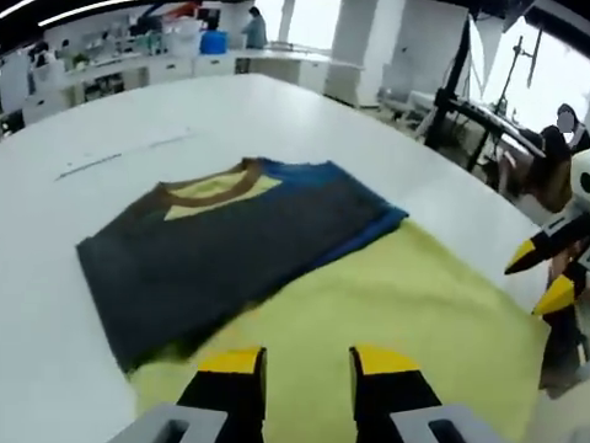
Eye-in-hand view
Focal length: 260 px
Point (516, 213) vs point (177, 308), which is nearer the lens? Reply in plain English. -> Of point (516, 213) and point (177, 308), the one in front from the camera's view is point (177, 308).
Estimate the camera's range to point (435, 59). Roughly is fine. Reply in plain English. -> Measured from the camera, point (435, 59) is 328 cm away.
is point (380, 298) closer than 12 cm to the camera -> no
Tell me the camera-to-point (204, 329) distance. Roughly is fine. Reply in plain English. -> Looking through the camera, point (204, 329) is about 16 cm away.
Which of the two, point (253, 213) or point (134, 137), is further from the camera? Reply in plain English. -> From the camera's viewpoint, the farther of point (253, 213) and point (134, 137) is point (134, 137).
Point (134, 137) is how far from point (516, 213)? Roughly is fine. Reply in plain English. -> Taking depth into account, point (516, 213) and point (134, 137) are 77 cm apart.
